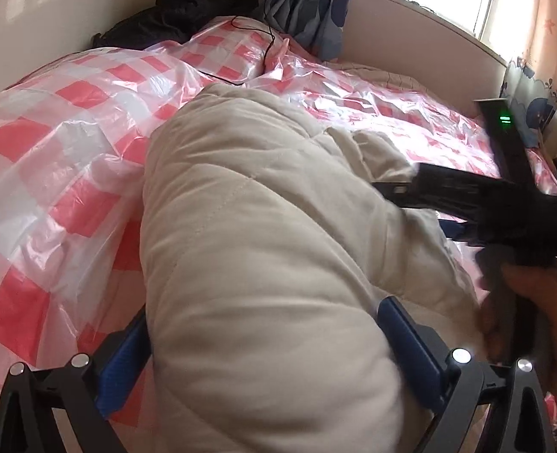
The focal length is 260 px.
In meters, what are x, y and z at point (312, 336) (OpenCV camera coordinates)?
(0.011, 0.033, 0.075)

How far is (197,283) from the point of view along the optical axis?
8.2 centimetres

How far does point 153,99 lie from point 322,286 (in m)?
0.384

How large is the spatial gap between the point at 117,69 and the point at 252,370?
43.7 cm

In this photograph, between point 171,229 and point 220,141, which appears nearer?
point 171,229

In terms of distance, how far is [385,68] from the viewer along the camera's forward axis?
3.085ft

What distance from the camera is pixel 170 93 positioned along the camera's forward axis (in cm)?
38.3

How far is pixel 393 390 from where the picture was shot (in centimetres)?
7.1

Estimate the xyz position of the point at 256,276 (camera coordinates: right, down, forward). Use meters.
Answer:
(-0.007, 0.016, 0.082)

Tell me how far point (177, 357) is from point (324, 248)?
0.215 feet

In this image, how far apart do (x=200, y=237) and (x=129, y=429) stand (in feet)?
0.430

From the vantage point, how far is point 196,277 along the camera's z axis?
0.274 feet

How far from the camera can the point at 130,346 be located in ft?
0.252

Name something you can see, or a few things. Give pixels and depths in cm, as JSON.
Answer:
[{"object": "coat", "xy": [253, 269], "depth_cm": 8.3}]

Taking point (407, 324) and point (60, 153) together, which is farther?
point (60, 153)

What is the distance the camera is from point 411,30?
2.640 ft

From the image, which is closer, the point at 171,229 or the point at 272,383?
the point at 272,383

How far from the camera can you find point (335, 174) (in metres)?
0.133
